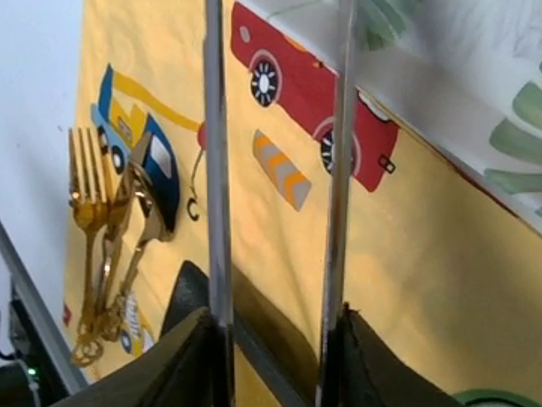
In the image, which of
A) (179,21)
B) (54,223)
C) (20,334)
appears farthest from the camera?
(20,334)

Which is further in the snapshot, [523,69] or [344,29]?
[344,29]

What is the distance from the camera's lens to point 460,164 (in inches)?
6.49

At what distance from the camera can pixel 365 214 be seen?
21.6 centimetres

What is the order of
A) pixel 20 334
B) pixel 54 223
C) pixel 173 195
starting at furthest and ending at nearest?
pixel 20 334
pixel 54 223
pixel 173 195

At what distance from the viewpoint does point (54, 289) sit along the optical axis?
21.71 inches

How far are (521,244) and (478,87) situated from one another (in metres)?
0.047

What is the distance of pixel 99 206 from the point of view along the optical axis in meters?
0.400

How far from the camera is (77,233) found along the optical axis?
46.5 cm

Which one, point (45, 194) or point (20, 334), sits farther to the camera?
point (20, 334)

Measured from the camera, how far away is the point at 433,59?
0.588 ft

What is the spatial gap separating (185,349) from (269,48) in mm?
162

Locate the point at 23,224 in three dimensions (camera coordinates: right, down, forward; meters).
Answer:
(-0.247, 0.022, 0.600)

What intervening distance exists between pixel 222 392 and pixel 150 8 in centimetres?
23.7

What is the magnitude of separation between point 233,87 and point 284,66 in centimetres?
3.7

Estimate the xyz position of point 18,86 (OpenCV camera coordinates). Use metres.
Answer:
(-0.216, -0.099, 0.525)

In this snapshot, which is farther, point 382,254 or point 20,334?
point 20,334

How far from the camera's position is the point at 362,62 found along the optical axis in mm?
195

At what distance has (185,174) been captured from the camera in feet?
1.036

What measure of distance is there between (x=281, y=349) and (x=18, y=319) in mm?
475

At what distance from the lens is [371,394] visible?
0.088 metres

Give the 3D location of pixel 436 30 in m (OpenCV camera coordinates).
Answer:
(0.049, -0.051, 0.177)

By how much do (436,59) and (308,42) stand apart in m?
0.046
